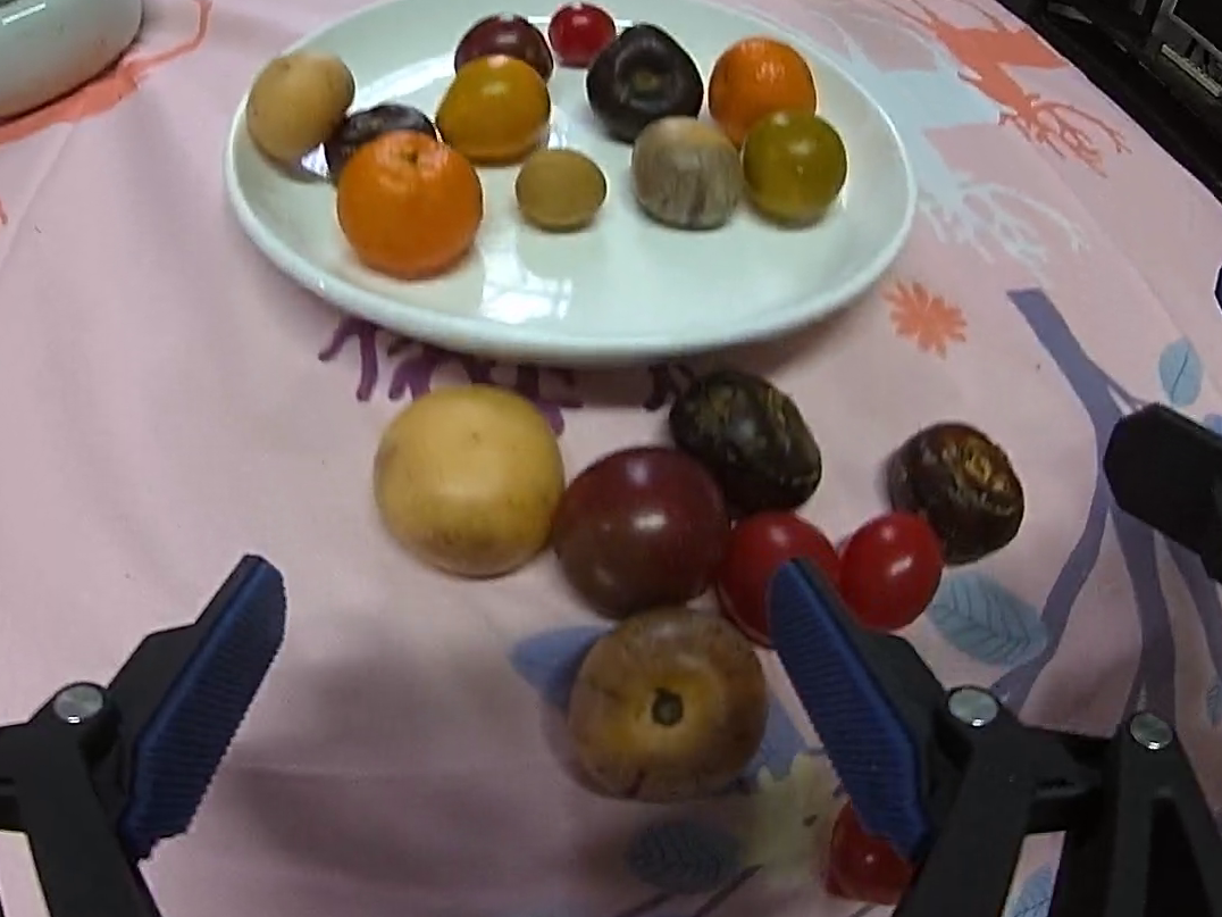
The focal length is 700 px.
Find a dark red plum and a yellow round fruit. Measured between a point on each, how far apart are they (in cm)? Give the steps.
Dark red plum: at (639, 530), depth ~ 14.1 cm
Yellow round fruit: at (468, 477), depth ~ 15.1 cm
Gap in the image plane ~ 3.7 cm
Depth gap = 15.1 - 14.1 = 1.0 cm
Distance = sqrt(gap in the image plane**2 + depth gap**2) = sqrt(3.7**2 + 1.0**2) = 3.8 cm
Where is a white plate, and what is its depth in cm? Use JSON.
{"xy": [852, 286], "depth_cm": 17.7}
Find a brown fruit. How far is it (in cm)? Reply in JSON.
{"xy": [664, 701], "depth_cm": 12.0}
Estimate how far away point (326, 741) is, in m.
0.139
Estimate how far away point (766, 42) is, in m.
0.242
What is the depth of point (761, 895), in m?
0.115
